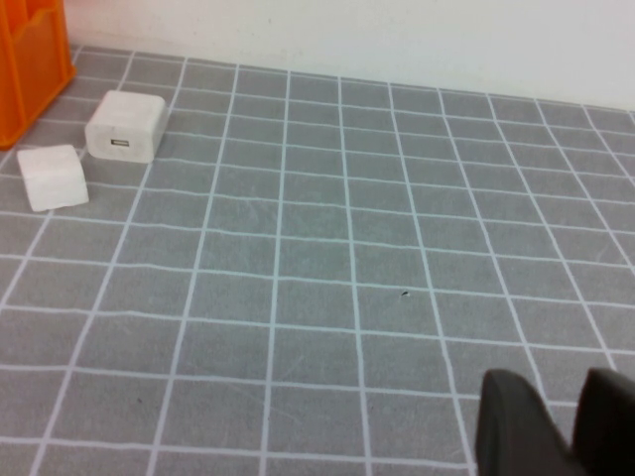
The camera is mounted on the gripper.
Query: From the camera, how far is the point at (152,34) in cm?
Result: I'd estimate 57.8 centimetres.
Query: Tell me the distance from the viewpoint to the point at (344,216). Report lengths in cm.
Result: About 44.0 centimetres from the camera.
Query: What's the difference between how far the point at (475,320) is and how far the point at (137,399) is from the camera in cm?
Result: About 7.4 centimetres further away.
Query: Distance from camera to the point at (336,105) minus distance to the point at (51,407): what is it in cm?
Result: Around 26.6 centimetres deeper.
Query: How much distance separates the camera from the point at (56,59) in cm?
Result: Somewhere near 49.1 centimetres.
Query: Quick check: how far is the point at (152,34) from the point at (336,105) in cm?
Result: I get 19.0 centimetres.
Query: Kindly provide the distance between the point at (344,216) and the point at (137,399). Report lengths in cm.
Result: Roughly 20.1 centimetres.
